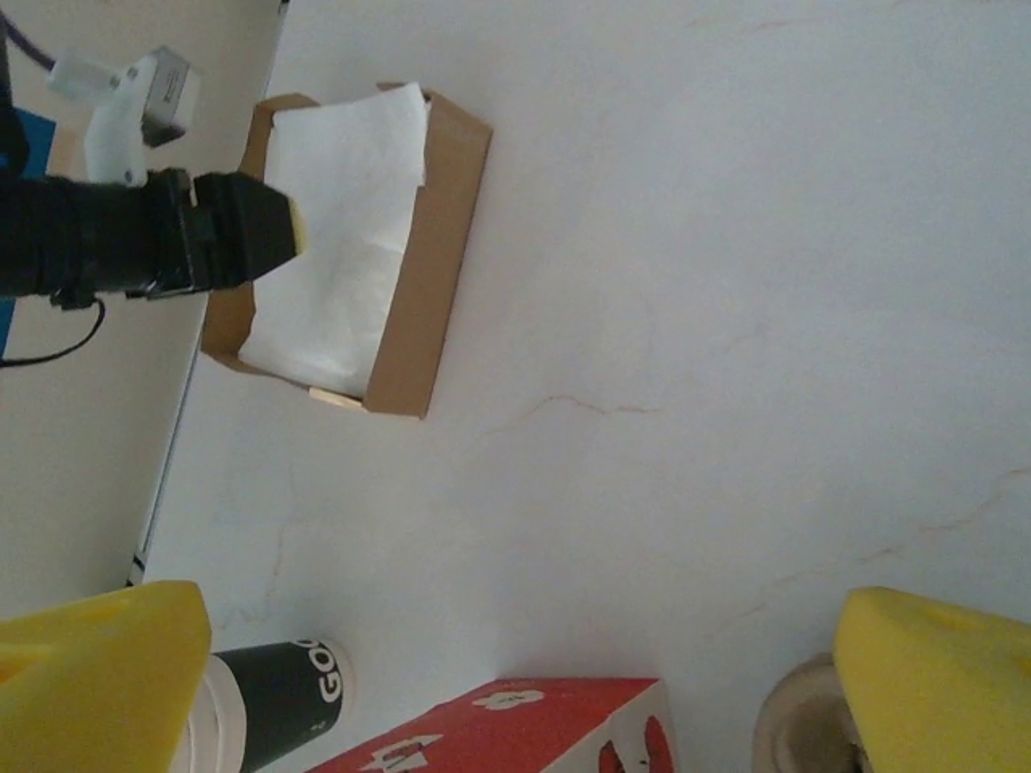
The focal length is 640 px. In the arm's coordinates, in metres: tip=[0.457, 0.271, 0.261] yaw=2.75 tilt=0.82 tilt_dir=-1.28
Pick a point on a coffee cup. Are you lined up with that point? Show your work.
Coffee cup: at (277, 698)
Spot straight below the gripper: (810, 521)
Offset right in the picture ≈ -0.307 m
Offset up in the picture ≈ -0.122 m
Picture right, in the arm's axes = (cos(yaw), sin(yaw)) = (cos(2.75), sin(2.75)) = (-0.924, 0.382)
Picture up, in the arm's axes = (-sin(yaw), cos(yaw)) = (-0.382, -0.924)
Move = offset right · picture right + offset up · picture up = -0.307 · (-0.924, 0.382) + (-0.122) · (-0.382, -0.924) = (0.330, -0.005) m
Target = tip + move = (0.457, 0.271) + (0.330, -0.005) = (0.787, 0.266) m
Distance to move = √(0.330² + (-0.005)²) = 0.330 m
Lined up (within 0.02 m)? 0.330 ≥ 0.02, so no
